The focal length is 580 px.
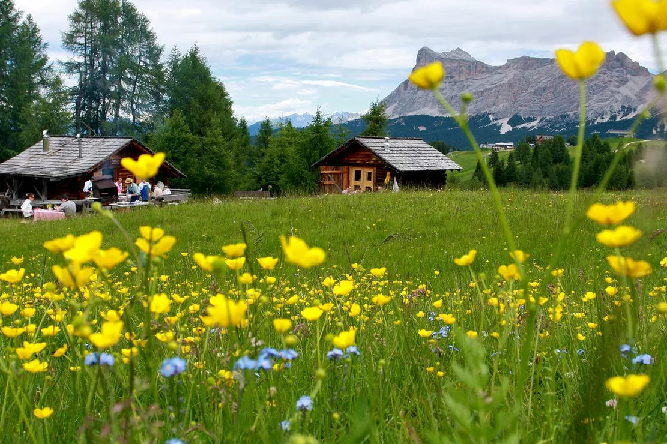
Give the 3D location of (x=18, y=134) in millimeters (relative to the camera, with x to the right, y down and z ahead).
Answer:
(-21953, -6109, 40895)

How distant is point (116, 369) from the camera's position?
1.70m

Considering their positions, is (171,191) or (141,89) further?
(141,89)

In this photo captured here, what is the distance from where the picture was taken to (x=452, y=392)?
45.4 inches

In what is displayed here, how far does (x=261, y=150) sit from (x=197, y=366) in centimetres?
5479

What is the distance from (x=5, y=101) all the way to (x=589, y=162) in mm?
38779

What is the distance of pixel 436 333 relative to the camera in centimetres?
223

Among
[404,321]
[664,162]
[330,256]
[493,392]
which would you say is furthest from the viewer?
[330,256]

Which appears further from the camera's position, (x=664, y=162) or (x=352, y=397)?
(x=352, y=397)

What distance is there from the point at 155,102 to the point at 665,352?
153 ft

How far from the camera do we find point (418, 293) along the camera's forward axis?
2622mm

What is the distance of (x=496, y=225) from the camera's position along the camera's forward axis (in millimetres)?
9977

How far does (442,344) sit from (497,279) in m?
0.48

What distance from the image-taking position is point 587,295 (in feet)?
7.87

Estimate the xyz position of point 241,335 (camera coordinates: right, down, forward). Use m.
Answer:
(-0.21, 0.26, 1.34)

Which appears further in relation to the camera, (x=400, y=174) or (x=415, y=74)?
(x=400, y=174)

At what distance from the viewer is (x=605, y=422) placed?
1.42m

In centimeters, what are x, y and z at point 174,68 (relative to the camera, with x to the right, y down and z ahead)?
(-1245, -1209, 4543)

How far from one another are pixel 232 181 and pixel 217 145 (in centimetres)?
275

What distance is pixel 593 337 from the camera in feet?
6.25

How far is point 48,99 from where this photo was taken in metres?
40.8

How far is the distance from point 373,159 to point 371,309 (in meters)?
25.5

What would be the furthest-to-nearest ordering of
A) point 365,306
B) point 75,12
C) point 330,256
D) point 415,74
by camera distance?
point 75,12
point 330,256
point 365,306
point 415,74
